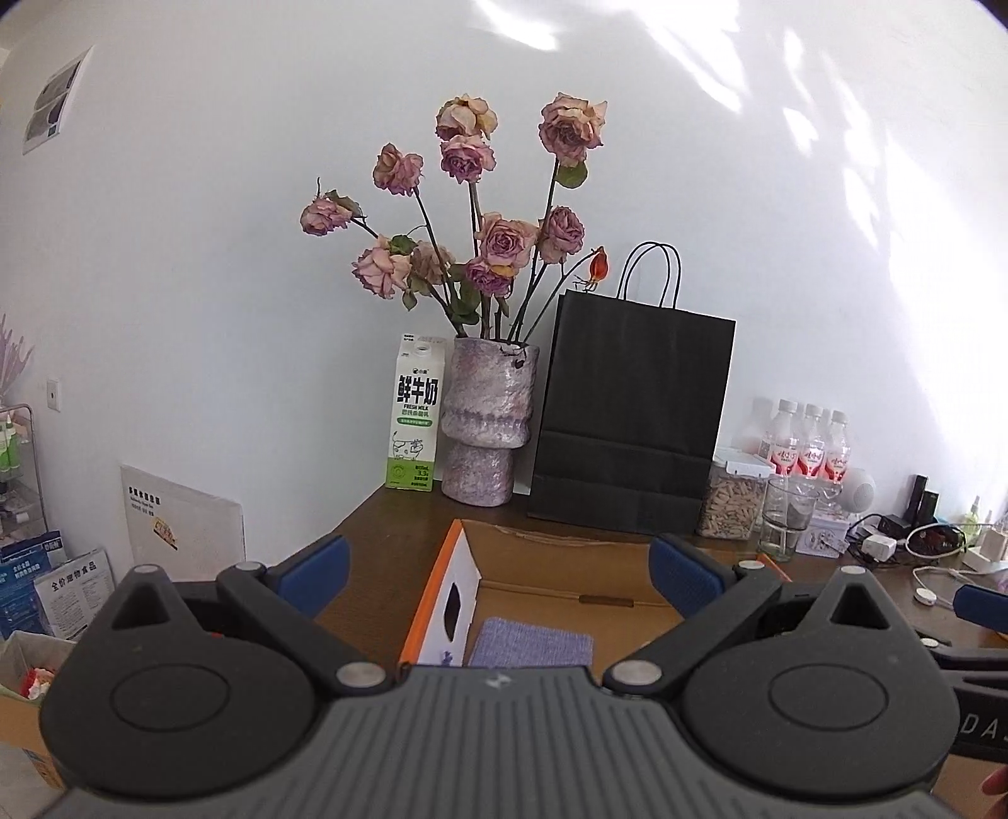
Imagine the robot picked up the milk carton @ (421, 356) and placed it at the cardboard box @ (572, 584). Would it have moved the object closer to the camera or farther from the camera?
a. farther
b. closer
b
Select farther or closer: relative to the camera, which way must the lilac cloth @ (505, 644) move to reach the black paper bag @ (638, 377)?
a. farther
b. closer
a
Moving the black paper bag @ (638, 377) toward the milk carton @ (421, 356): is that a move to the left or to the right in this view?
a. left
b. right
a
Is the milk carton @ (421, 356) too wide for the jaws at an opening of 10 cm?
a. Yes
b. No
b
